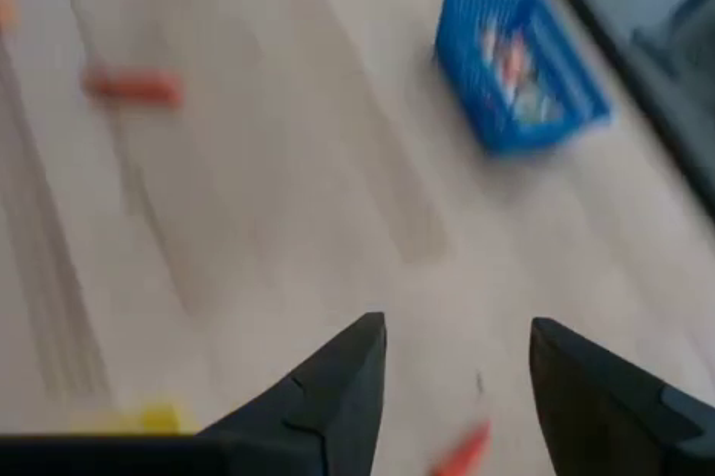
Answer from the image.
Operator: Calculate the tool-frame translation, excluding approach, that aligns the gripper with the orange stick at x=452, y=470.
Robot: right 1.0 cm, then down 17.0 cm
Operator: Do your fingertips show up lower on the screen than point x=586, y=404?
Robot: no
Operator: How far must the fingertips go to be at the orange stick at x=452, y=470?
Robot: 21.6 cm
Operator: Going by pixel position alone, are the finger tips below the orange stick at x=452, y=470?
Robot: no
